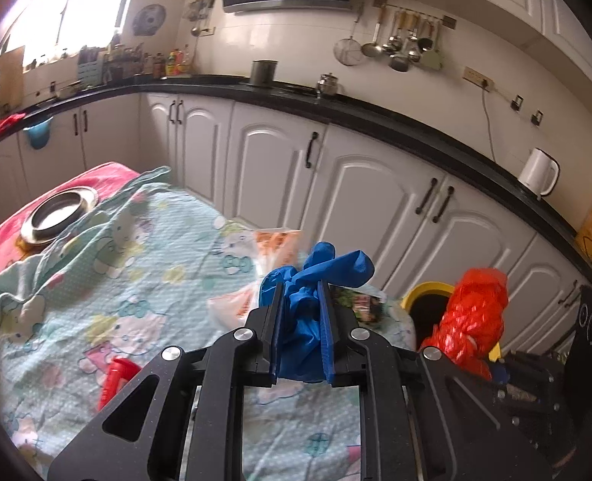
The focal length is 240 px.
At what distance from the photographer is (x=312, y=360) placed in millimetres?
98

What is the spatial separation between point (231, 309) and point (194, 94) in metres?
1.03

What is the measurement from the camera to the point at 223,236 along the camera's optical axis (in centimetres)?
34.8

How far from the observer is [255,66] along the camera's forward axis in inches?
36.71

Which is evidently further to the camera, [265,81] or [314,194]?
[265,81]

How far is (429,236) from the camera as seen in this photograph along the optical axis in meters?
0.67

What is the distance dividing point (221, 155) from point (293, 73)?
693 mm

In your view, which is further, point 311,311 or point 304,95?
point 304,95

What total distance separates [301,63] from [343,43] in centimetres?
28.2

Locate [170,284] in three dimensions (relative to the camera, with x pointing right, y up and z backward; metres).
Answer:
(-0.157, -0.056, -0.262)

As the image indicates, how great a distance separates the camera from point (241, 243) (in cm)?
34.5

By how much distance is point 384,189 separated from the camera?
2.229 feet

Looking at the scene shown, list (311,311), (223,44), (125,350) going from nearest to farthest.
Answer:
(311,311)
(125,350)
(223,44)

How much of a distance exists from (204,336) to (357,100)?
1228 mm

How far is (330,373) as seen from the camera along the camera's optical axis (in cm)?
6.4

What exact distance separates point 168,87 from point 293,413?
4.334ft

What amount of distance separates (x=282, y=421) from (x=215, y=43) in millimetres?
1977

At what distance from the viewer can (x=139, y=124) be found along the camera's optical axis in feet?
3.61

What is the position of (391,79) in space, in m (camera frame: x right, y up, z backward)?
(0.478, 0.804, -0.897)

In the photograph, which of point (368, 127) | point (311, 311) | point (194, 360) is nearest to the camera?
point (194, 360)

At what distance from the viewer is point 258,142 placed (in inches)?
32.06

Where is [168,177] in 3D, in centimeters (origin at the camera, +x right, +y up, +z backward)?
(-28.4, 13.9, -45.5)

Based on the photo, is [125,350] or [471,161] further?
[471,161]
